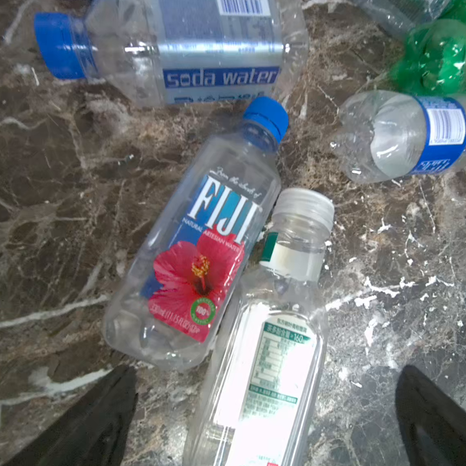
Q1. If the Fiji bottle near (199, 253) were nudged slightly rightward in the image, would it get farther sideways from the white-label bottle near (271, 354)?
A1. no

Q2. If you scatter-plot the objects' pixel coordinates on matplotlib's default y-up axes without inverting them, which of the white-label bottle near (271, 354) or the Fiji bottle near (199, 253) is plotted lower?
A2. the Fiji bottle

